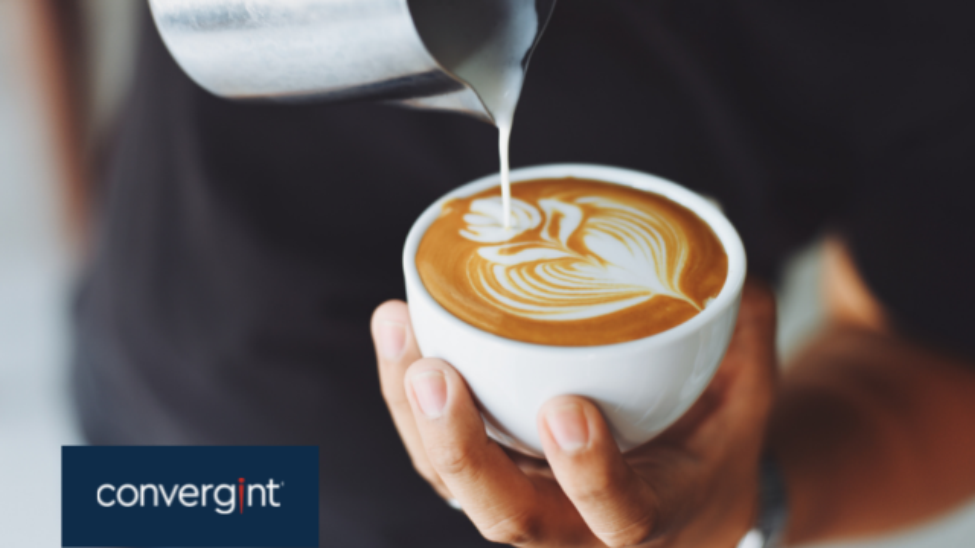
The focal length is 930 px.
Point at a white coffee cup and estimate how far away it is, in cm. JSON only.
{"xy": [593, 369], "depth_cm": 26.6}
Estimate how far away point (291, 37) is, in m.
0.265
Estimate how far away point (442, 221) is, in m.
0.327
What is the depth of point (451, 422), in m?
0.280
